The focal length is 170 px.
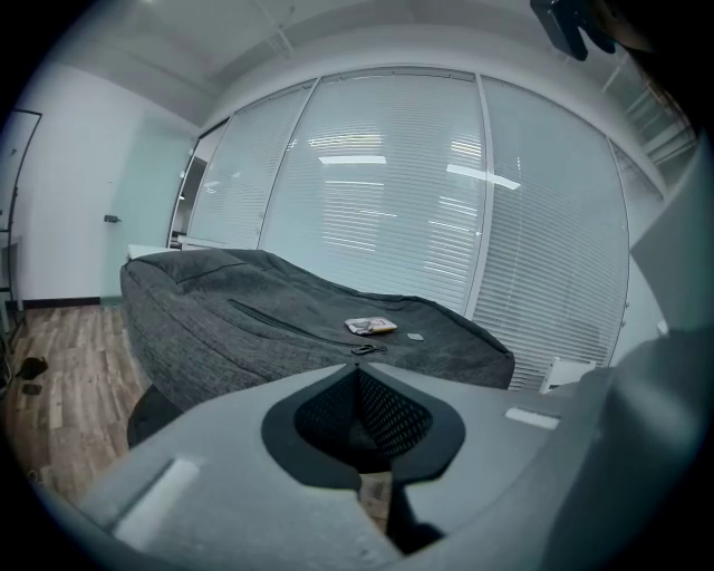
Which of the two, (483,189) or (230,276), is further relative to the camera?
(483,189)

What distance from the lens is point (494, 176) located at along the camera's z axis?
54.5 cm

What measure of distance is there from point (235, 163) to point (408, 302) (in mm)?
1619

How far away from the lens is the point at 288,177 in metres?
0.847

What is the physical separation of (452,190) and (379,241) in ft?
1.296

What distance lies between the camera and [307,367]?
118mm

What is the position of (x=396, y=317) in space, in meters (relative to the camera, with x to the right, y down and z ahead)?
(0.076, 0.064, 0.305)

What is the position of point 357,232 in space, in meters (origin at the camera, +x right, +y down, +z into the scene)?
(0.008, -0.227, 0.738)

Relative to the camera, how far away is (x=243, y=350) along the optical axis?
0.313 feet

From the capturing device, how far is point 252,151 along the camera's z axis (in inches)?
37.59

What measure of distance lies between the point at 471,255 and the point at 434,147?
538mm

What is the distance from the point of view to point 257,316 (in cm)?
14.6

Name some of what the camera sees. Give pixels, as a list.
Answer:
- window blinds [379,202]

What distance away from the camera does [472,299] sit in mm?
585

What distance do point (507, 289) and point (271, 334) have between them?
81.3 centimetres

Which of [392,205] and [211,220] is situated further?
[211,220]

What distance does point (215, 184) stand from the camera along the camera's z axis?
109.2 centimetres

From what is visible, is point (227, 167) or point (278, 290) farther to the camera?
point (227, 167)
